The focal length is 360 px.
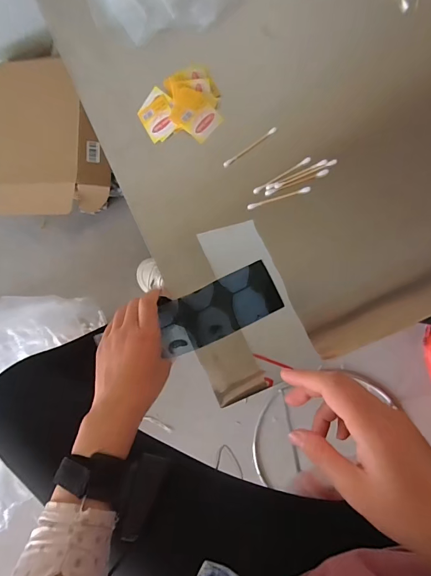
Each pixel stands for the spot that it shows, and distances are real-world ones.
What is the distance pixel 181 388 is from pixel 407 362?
527 mm

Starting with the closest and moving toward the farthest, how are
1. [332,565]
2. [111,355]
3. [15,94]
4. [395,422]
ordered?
1. [395,422]
2. [332,565]
3. [111,355]
4. [15,94]

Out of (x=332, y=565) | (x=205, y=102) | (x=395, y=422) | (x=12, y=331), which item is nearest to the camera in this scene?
(x=395, y=422)

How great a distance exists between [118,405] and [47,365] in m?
0.190

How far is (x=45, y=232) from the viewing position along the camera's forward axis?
36.92 inches

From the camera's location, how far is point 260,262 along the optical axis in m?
0.402

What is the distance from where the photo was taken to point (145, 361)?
14.23 inches

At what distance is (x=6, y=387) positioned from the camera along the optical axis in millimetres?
432

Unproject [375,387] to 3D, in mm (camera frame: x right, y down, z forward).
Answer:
(356, 221, 792)

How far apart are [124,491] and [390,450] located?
239 mm

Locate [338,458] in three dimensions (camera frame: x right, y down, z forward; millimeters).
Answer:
(85, 118, 247)

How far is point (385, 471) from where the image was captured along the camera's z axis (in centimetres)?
21.9

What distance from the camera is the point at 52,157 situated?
0.959m

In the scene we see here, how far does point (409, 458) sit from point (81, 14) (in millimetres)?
569

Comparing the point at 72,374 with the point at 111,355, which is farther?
the point at 72,374

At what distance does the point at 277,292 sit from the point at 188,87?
0.842 ft

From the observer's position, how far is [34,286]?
0.924 meters

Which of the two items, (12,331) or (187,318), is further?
(12,331)

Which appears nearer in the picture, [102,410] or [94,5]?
[102,410]

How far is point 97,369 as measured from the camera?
14.78 inches

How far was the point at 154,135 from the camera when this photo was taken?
1.396ft

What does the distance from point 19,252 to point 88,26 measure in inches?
26.06

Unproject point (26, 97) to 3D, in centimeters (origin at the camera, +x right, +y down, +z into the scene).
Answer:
(-46.3, -46.4, 87.0)
